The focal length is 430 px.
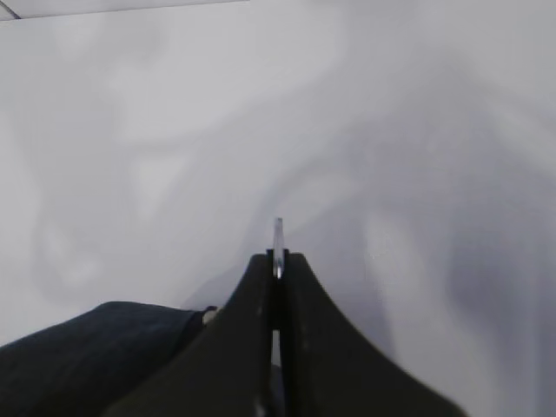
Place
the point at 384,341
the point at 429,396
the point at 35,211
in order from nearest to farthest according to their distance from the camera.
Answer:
the point at 429,396 → the point at 384,341 → the point at 35,211

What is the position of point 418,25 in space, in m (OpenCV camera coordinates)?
(0.090, -0.109, 0.279)

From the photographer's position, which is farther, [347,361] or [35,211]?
[35,211]

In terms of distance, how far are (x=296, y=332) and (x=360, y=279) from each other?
0.158 metres

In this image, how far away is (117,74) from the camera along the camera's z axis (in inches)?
13.36

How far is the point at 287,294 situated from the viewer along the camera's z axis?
95mm

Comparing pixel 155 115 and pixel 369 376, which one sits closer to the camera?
pixel 369 376

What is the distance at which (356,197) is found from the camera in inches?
9.78

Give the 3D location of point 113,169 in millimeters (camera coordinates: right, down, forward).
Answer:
(-119, -16, 305)

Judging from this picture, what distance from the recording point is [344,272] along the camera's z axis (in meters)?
0.235

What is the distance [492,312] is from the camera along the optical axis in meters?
0.208

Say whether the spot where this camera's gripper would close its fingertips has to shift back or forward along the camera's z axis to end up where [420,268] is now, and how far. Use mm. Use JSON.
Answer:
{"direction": "forward", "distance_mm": 104}

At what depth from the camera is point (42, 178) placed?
12.62 inches

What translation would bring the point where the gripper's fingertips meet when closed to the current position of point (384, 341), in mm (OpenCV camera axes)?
(54, 51, 97)

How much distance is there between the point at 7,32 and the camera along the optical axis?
1.313 feet

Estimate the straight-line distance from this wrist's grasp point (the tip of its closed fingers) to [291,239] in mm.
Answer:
129

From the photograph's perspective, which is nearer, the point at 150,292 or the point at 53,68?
the point at 150,292

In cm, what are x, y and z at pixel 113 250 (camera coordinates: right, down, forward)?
(-10.9, 3.8, 28.0)

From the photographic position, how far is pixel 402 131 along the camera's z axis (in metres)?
0.255

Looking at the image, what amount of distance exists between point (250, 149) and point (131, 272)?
10.9cm

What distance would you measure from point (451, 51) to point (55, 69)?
1.021 feet

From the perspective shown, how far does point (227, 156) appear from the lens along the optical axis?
283mm

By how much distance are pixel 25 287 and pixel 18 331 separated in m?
0.029

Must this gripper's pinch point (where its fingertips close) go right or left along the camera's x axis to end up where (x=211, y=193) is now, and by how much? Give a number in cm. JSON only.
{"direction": "left", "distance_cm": 4.3}

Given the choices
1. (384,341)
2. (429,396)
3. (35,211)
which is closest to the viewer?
(429,396)

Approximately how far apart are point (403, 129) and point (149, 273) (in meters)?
0.179

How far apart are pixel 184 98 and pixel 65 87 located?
113 millimetres
